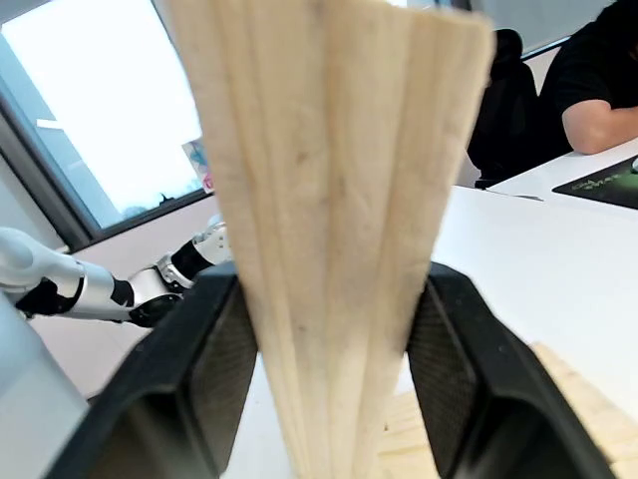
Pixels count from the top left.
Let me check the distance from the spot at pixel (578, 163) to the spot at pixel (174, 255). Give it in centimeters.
91.5 cm

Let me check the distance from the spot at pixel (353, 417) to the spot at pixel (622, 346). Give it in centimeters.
33.7 cm

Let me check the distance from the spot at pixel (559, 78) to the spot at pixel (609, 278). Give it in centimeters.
72.7 cm

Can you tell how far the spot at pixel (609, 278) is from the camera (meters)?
0.369 m

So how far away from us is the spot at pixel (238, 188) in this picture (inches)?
2.3 in

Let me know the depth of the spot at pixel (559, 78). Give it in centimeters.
80.8 cm

